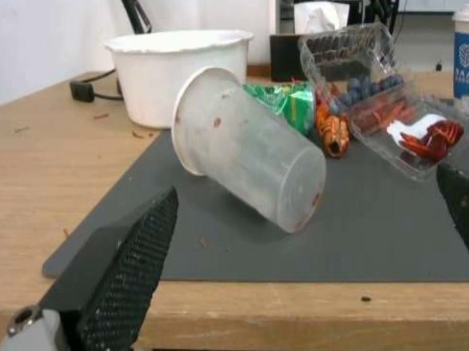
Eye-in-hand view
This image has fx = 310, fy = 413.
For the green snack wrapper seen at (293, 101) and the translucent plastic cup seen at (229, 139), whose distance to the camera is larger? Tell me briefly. The green snack wrapper is further away.
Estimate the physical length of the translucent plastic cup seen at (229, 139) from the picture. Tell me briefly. Maybe 15.2 cm.
